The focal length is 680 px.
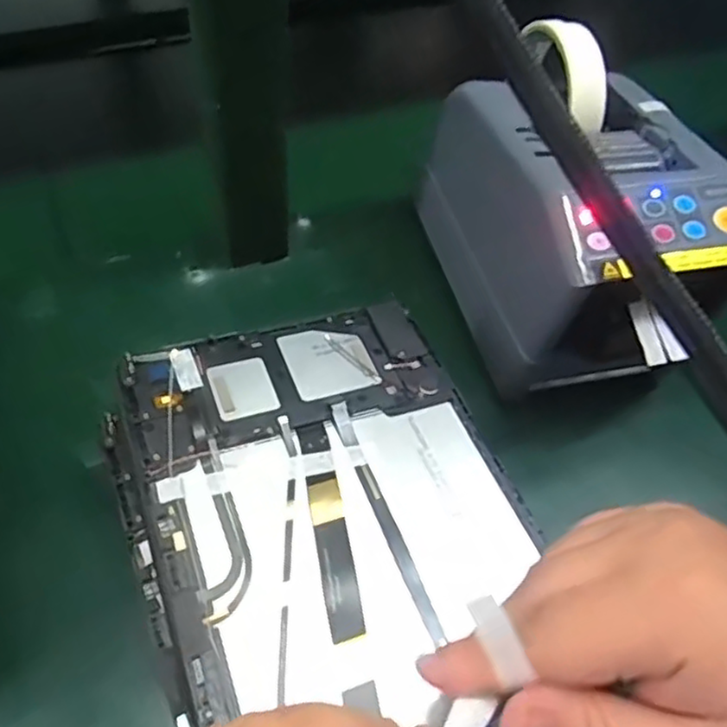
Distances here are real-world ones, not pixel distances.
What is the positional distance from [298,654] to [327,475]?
7.3 cm

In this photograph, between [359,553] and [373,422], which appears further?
[373,422]

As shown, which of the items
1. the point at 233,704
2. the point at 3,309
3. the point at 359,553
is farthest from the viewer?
the point at 3,309

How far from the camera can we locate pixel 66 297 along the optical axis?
1.397 feet

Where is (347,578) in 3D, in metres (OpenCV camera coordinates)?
(-0.006, 0.081, 0.262)

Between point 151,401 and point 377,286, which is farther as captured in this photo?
point 377,286

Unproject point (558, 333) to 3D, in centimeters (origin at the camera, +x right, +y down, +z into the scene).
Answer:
(9.6, -1.5, 33.9)

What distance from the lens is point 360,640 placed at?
250 mm

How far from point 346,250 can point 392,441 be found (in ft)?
0.693

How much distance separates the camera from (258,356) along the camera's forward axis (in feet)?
1.062

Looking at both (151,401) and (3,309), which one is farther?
(3,309)

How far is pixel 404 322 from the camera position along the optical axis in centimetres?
35.0

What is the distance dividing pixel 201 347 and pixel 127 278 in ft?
0.487

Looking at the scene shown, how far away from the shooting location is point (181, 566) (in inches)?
10.06

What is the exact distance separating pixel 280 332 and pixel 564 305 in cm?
13.7

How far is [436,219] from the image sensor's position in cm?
45.8

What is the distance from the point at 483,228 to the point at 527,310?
2.51 inches

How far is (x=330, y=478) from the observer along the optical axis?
0.949 ft

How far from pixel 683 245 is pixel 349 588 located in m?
0.217

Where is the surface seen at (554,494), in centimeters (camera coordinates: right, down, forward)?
(11.0, 7.6, 40.1)

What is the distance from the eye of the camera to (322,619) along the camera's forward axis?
25.3 cm

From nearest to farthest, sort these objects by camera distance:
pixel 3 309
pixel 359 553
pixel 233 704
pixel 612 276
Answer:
pixel 233 704 < pixel 359 553 < pixel 612 276 < pixel 3 309

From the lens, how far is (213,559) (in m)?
0.260
